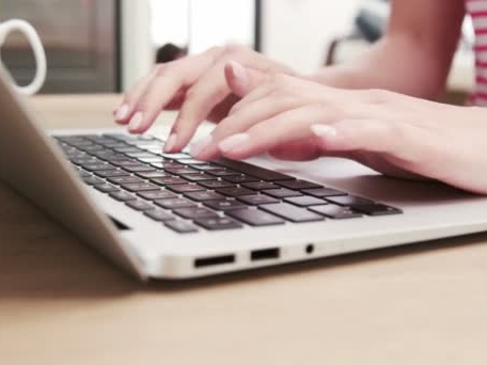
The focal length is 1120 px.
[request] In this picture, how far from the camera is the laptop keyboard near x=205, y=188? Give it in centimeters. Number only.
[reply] 64.2
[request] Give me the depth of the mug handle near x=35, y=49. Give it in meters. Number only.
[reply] 0.988
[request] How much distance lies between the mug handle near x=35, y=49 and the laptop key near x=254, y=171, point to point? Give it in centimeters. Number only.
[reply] 35.3
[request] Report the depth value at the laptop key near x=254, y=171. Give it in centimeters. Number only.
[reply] 70.4
